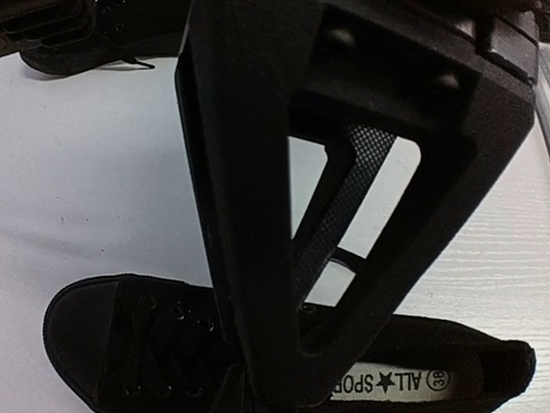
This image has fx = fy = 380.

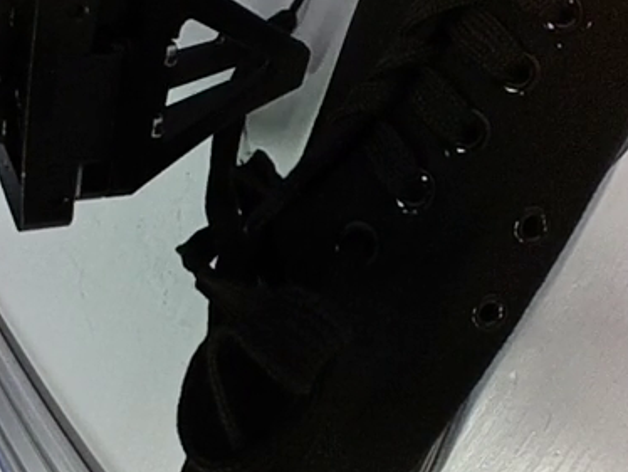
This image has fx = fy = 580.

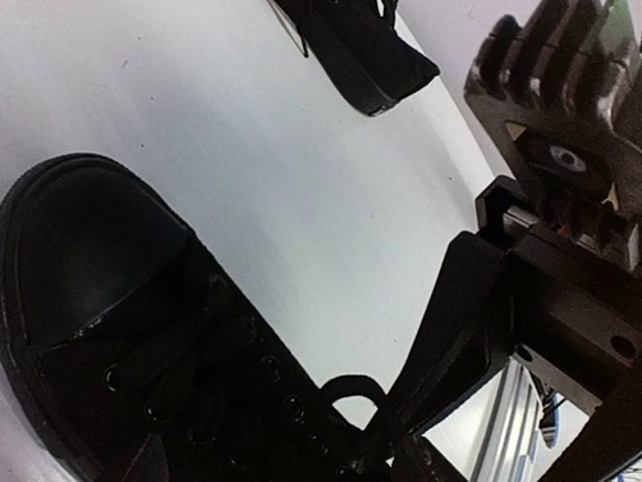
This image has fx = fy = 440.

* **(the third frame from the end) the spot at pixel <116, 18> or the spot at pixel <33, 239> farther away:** The spot at pixel <116, 18>.
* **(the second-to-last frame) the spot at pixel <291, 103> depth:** 20.2cm.
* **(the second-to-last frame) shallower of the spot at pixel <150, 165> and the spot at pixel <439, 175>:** The spot at pixel <439, 175>.
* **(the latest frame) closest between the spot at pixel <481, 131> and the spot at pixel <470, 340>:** The spot at pixel <470, 340>.
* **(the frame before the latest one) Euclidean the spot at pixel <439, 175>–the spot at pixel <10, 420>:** 30.1cm.
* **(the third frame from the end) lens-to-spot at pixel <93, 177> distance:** 27.3cm.
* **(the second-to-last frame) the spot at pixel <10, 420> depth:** 30.0cm.
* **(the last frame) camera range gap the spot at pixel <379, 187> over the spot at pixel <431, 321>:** 21.2cm.
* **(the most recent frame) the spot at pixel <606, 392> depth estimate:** 12.2cm.
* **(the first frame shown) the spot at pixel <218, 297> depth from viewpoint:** 10.4cm.
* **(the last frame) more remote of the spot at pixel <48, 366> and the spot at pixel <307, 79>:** The spot at pixel <307, 79>.
